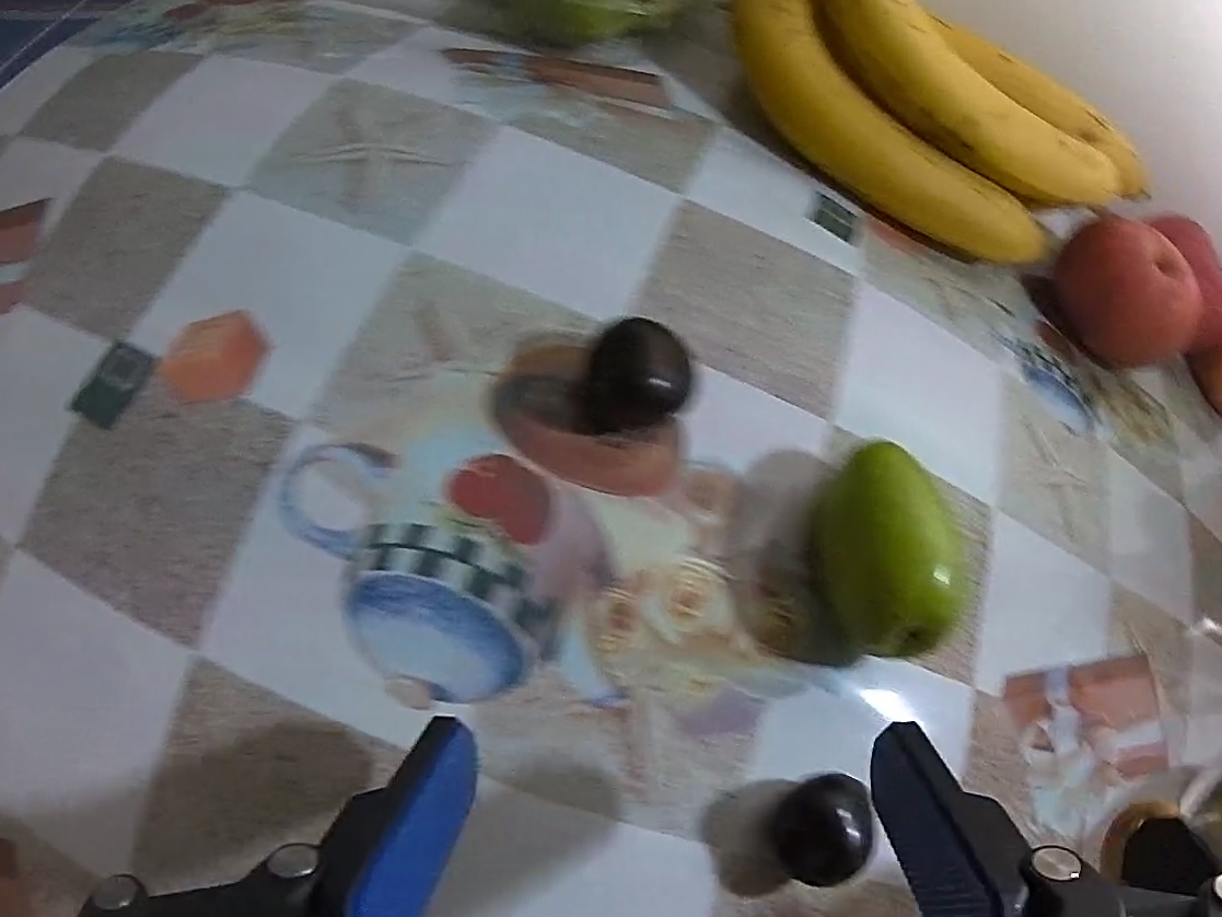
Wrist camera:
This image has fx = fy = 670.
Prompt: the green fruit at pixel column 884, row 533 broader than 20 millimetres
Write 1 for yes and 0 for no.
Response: 1

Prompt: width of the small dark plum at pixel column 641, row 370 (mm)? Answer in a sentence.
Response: Side to side, the width of the small dark plum at pixel column 641, row 370 is about 26 millimetres.

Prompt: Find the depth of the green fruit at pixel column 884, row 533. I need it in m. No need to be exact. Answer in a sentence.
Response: The camera is separated from the green fruit at pixel column 884, row 533 by 0.15 metres.

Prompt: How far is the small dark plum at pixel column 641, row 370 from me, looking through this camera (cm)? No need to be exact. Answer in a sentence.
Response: The z-distance from the camera to the small dark plum at pixel column 641, row 370 is 16 centimetres.

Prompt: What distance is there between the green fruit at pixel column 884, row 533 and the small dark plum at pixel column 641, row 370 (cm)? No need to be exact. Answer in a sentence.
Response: Measured point to point, the green fruit at pixel column 884, row 533 and the small dark plum at pixel column 641, row 370 are 7 centimetres apart.

